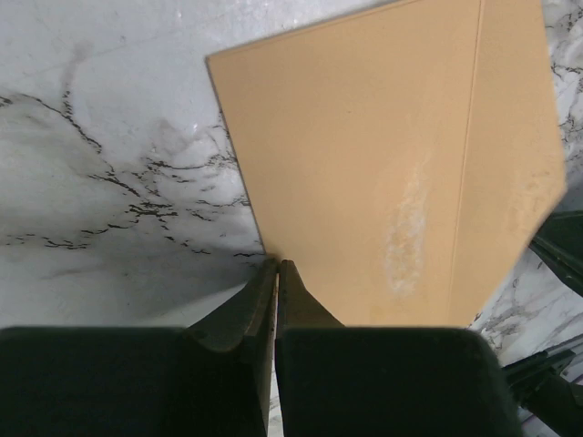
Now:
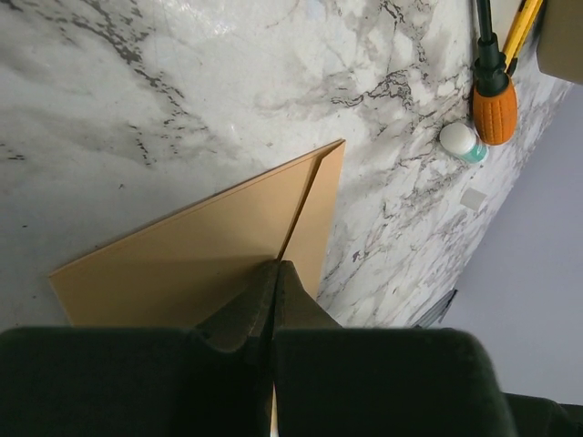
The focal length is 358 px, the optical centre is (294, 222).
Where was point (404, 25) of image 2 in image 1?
out of view
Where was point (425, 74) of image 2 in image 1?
out of view
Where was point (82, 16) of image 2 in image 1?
out of view
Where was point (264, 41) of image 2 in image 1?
out of view
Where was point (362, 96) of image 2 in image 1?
out of view
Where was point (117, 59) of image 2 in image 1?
out of view
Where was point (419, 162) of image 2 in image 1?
[577, 78]
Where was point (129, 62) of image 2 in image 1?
out of view
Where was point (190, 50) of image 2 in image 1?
out of view
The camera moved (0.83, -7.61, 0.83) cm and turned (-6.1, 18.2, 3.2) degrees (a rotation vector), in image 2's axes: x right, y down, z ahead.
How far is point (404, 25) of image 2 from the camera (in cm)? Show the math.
Same point in image 1: out of view, so can't triangulate
Depth by eye: about 13.7 cm
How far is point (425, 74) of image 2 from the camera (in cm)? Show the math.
Same point in image 1: out of view, so can't triangulate
Depth by eye: about 17.2 cm
